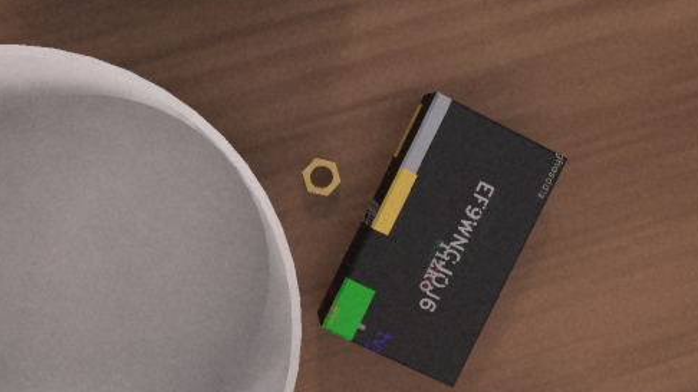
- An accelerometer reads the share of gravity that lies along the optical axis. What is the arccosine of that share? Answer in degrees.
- Around 9 degrees
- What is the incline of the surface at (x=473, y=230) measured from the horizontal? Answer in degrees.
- Around 0 degrees
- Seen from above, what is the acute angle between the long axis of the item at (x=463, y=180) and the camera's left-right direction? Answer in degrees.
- Around 64 degrees
